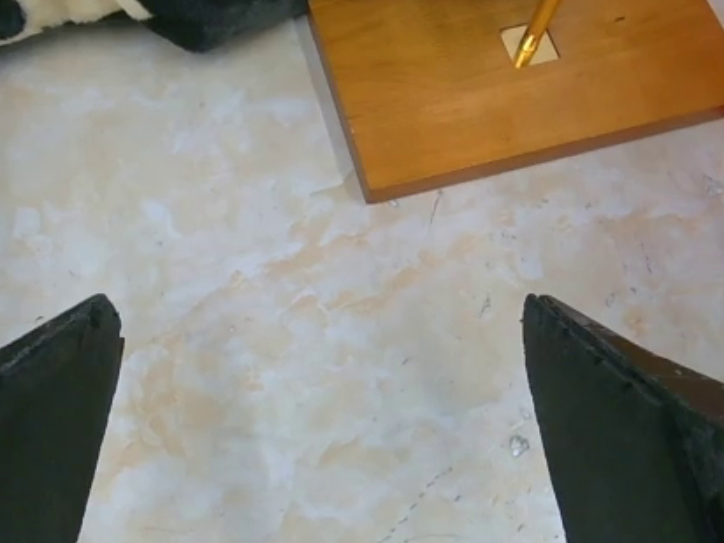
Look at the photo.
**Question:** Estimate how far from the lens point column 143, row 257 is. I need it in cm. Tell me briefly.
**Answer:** Maybe 33.1 cm.

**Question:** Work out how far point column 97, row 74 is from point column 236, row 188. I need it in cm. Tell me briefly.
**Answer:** The distance is about 10.5 cm.

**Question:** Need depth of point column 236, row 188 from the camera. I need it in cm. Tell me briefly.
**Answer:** 34.5 cm.

